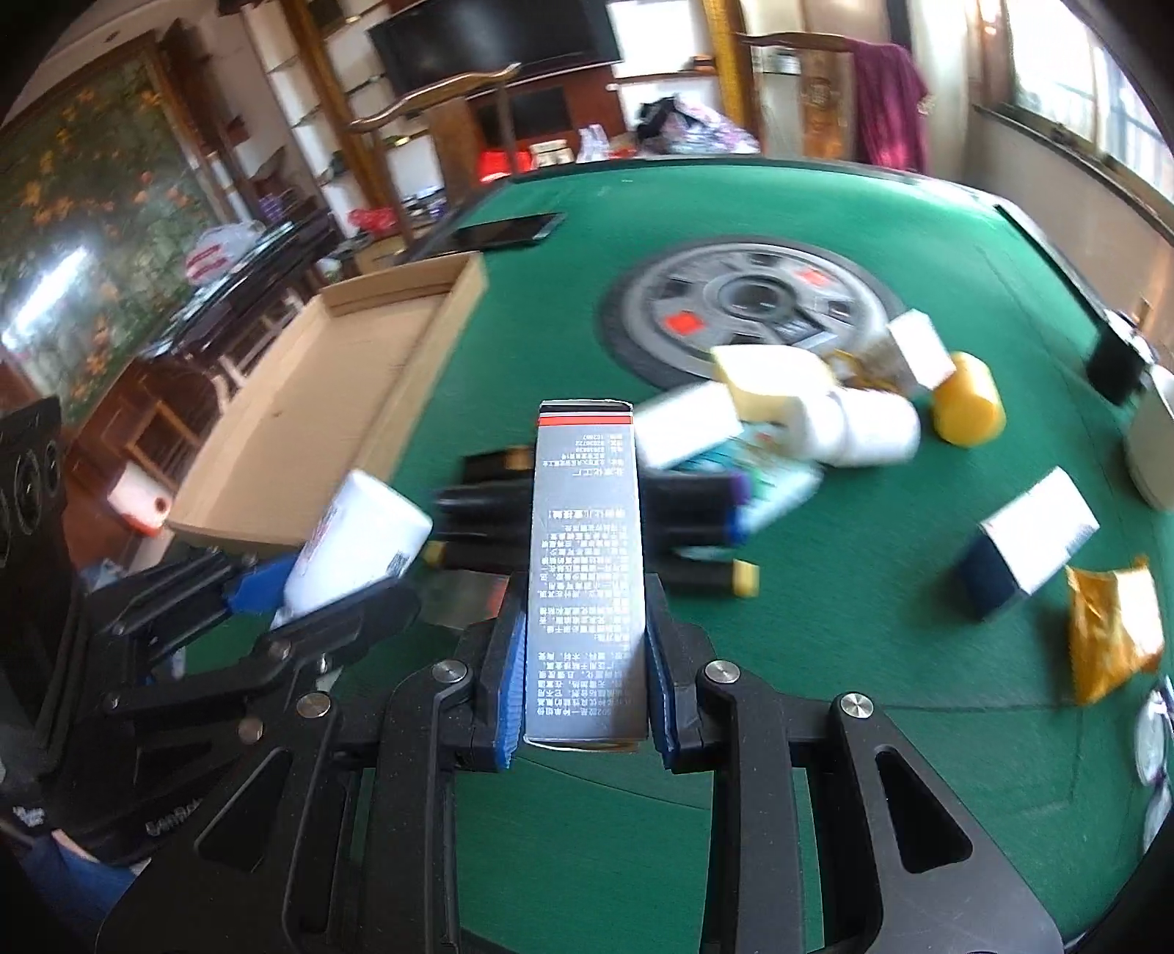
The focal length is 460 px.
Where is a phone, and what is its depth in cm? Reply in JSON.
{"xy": [507, 231], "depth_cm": 45.9}
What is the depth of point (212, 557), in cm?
12.6
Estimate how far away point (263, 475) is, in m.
0.290
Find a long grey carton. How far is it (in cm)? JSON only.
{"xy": [585, 558], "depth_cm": 10.2}
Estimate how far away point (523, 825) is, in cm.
13.6
